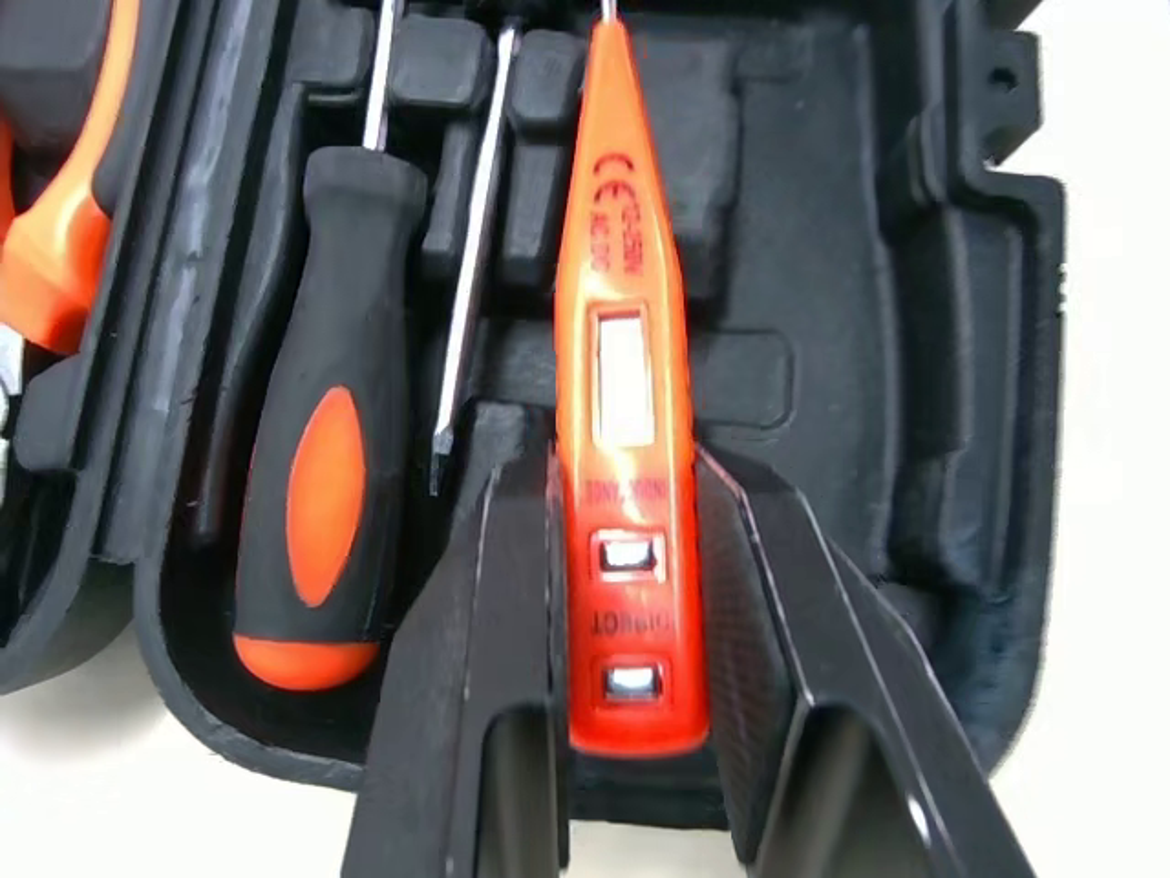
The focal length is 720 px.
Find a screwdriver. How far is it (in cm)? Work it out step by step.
Pixel: (624, 383)
Opposite edges: (558, 381), (688, 376)
Apparent size = √((688 − 558)² + (381 − 376)²) = 130 px
Real size ≈ 1.7 cm
Depth = focal length × real size / apparent size = 720 × 1.7 / 130 = 9.4 cm
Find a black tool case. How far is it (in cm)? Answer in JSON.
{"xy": [871, 273], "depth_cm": 13.3}
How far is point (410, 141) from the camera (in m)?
0.127
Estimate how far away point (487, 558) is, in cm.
6.8
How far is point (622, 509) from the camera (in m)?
0.088
